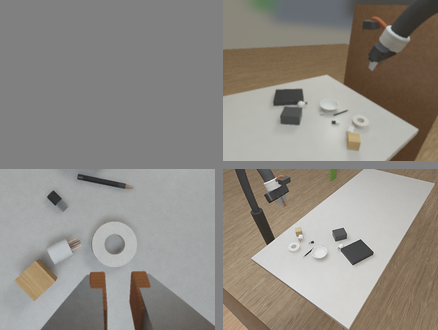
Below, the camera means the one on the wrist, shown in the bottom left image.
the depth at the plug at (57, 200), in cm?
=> Somewhere near 36.6 cm.
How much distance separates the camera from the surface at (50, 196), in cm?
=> It's 36.5 cm away.
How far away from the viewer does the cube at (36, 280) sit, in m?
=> Depth: 0.338 m.
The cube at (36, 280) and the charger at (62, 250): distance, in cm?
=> My estimate is 5.6 cm.
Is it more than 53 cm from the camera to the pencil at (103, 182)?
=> No
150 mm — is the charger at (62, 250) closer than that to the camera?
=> No
